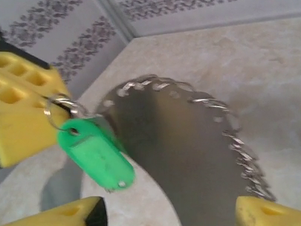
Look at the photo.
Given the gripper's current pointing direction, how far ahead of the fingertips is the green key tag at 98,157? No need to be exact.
0.04 metres.
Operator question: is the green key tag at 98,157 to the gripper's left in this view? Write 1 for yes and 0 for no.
1
